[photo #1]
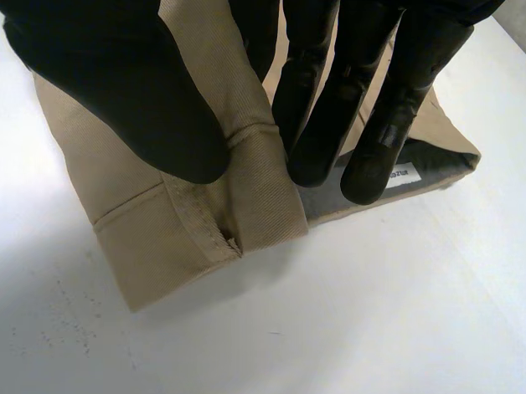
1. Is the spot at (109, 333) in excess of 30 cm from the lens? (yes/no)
no
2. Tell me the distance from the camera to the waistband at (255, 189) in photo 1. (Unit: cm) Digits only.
11.0
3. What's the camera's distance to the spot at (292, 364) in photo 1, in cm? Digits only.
15.5
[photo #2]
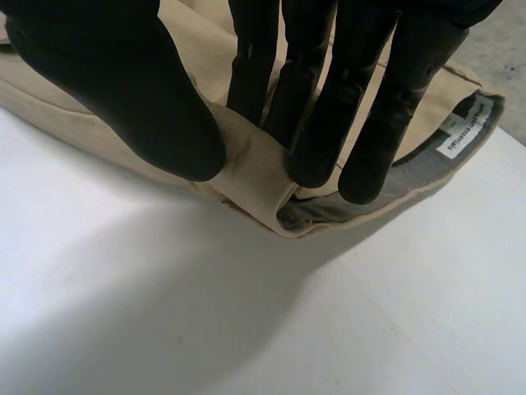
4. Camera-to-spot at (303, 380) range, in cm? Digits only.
13.9
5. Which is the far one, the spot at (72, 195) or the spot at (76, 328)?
spot at (72, 195)
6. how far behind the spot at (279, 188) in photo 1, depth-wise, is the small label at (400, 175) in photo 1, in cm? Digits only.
14.6
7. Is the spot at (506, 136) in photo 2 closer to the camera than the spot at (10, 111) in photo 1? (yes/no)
no
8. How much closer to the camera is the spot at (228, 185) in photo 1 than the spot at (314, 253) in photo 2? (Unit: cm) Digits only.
7.6
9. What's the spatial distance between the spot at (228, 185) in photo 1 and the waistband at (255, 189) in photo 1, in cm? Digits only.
1.1
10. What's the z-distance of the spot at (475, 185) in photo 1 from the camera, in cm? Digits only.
30.4
